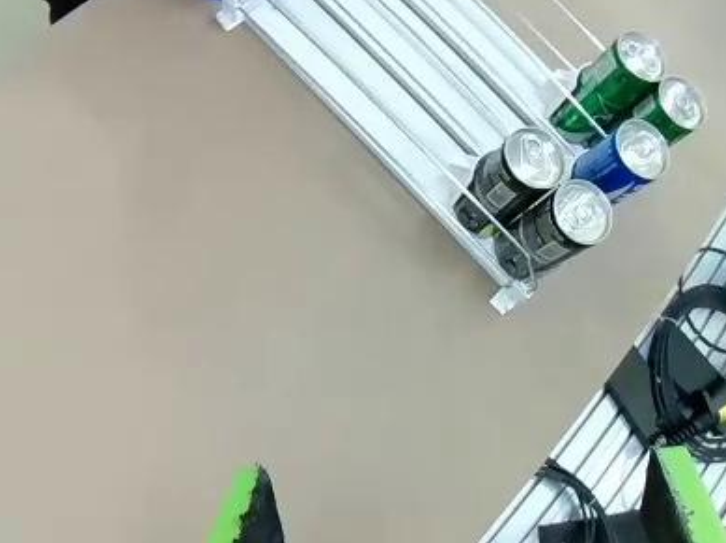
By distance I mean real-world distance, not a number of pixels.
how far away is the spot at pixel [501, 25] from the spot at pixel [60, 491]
About 599 millimetres.
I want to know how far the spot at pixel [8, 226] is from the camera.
Around 509 millimetres.
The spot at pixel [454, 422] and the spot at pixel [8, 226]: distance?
Around 407 millimetres, point to point.
